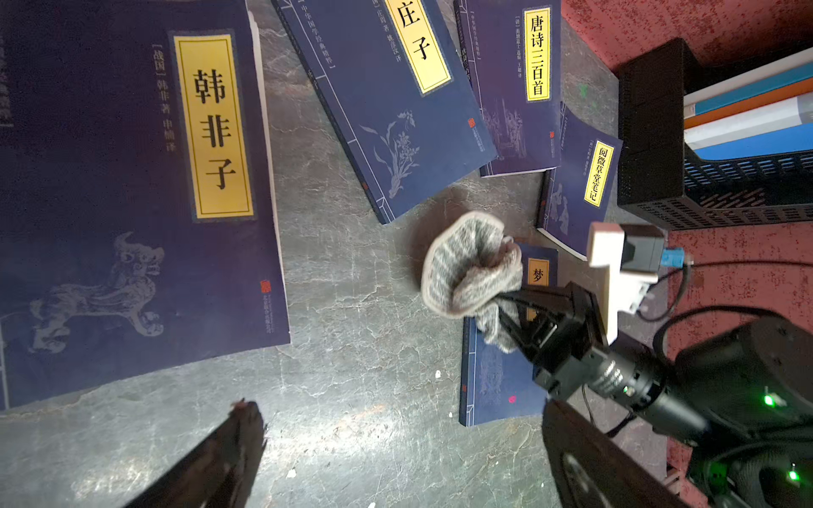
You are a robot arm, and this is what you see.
1. Determine whether the cover at (142, 267) is positioned to the right of the gripper in the frame.
No
2. Is the long yellow label at (204, 55) positioned less than 4 inches from the arm's fingertips?
No
3. State the lateral offset of the blue paperback book at (501, 392) with respect to the gripper tips. [inches] No need to be exact. Write numbers in words.
Right four inches
4. From the fingertips, how far forward (along the gripper axis) is the blue paperback book at (501, 392) (inches)? No need to be exact. Write numbers in words.
Six inches
5. Is the cover at (142, 267) beyond where the jaws end up after a 6.4 inches advance along their pointing direction?
No
6. My camera shows the cover at (142, 267); should I move up or down in this frame to point straight at it?
Up
